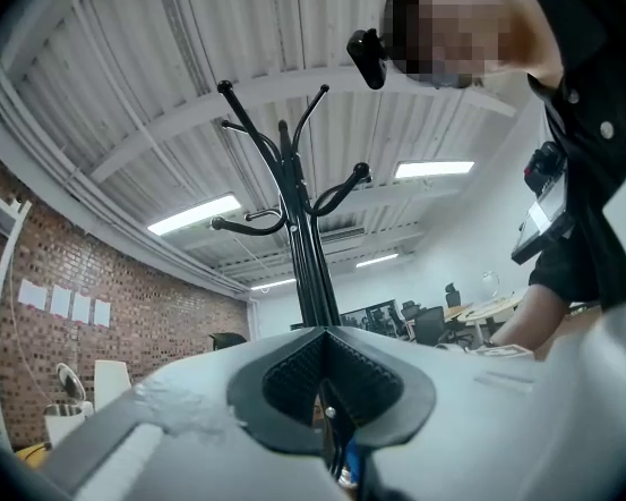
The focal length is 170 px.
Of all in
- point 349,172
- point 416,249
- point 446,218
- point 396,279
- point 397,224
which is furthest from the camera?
point 396,279

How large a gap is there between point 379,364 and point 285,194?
0.840ft

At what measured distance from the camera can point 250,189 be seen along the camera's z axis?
2.180 m

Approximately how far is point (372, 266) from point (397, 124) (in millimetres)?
4156

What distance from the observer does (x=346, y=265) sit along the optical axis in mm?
5044

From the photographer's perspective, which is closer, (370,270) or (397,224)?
(397,224)

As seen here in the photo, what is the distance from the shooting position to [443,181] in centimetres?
258.4

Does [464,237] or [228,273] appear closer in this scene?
[464,237]

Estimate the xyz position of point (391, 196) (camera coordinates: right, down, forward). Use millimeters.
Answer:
(1286, -886, 2572)

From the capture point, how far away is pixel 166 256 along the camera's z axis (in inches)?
92.38

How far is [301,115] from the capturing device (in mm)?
1414

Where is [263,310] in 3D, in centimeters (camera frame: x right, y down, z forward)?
(-152.3, 181.9, 501.3)

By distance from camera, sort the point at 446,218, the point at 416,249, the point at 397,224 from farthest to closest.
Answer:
the point at 416,249, the point at 397,224, the point at 446,218

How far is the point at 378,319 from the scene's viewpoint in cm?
476.6

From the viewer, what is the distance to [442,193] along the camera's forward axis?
2578mm

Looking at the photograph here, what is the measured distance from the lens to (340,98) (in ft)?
4.251

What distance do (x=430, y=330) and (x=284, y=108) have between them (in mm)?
3254

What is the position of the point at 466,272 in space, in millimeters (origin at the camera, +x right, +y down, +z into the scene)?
(3284, 511, 2871)

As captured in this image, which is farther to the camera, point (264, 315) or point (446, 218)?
point (264, 315)

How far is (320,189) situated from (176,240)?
8.505 feet

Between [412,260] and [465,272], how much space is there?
2.015m

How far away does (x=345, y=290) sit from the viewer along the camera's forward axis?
16.202ft

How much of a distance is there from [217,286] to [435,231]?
5.609 metres
